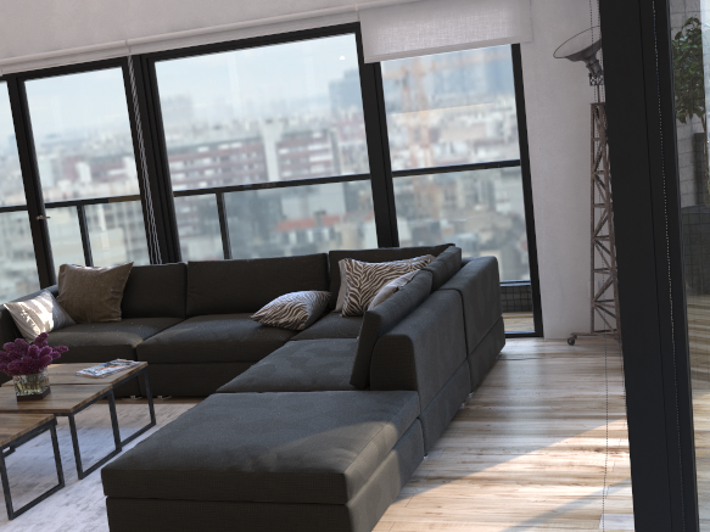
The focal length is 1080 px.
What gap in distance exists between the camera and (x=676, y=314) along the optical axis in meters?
2.94

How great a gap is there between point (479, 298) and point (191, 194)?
2406mm

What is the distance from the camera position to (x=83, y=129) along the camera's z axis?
24.7 feet

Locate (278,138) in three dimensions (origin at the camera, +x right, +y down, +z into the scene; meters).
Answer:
(-0.51, -0.84, 7.09)

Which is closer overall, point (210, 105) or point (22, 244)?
point (210, 105)

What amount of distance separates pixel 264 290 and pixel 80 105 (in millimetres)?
2060

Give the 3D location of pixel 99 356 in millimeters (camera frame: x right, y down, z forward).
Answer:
(-1506, 530, 6273)

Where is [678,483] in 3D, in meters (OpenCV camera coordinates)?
(0.89, 0.60, 3.01)

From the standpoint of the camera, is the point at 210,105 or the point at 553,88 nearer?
the point at 553,88

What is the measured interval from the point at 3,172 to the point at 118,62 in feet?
4.18

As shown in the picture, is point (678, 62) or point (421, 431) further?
point (421, 431)

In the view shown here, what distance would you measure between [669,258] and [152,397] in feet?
13.1

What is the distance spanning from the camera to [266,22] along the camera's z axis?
6834 mm

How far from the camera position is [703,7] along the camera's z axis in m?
2.80

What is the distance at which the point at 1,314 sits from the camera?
21.3 ft

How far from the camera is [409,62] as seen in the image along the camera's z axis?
673 cm

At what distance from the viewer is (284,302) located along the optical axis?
615 cm

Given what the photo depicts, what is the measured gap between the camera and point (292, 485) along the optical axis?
378 centimetres

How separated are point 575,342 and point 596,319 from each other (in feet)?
0.64

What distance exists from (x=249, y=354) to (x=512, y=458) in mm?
1837

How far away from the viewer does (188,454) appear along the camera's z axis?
401cm

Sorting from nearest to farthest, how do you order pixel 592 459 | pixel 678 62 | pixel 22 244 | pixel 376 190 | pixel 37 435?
1. pixel 678 62
2. pixel 592 459
3. pixel 37 435
4. pixel 376 190
5. pixel 22 244

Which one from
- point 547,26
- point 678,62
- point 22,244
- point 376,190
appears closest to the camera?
point 678,62
